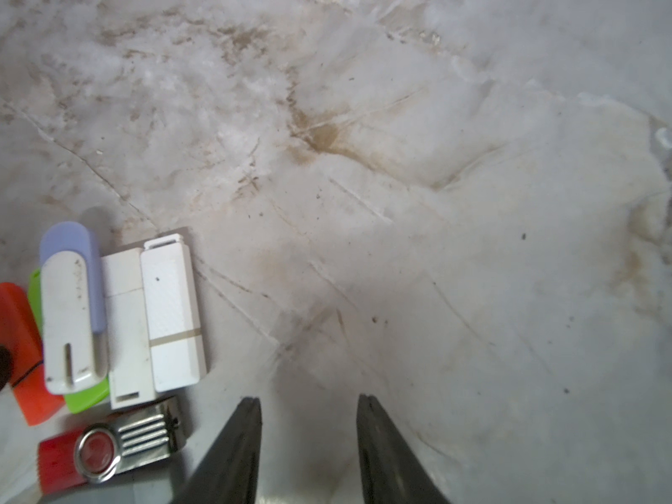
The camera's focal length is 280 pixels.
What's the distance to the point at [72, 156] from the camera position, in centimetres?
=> 12.2
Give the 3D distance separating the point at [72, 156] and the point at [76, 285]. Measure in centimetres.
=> 6.6
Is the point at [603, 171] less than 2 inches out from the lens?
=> No
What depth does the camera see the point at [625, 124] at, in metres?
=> 0.122
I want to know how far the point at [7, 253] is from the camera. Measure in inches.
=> 4.6
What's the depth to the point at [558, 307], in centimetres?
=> 11.2
